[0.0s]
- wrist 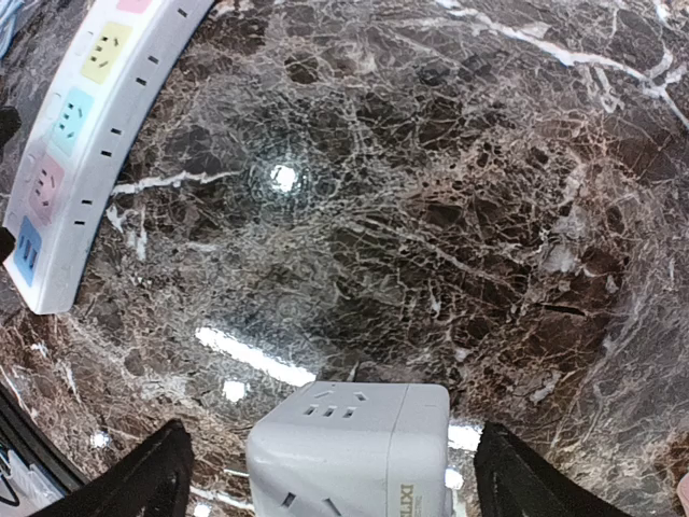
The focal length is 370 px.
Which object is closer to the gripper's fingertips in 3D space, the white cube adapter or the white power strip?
the white cube adapter

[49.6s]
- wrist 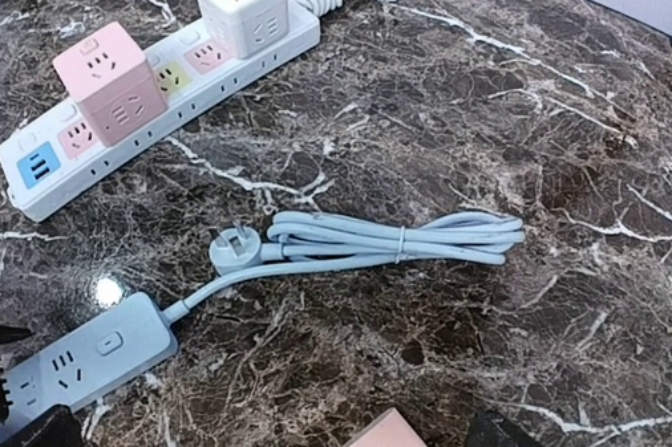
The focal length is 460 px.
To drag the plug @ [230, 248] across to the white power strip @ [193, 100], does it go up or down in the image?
up

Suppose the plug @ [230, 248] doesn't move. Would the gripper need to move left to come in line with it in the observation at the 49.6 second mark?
yes

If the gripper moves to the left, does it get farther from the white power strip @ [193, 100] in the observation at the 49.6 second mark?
no

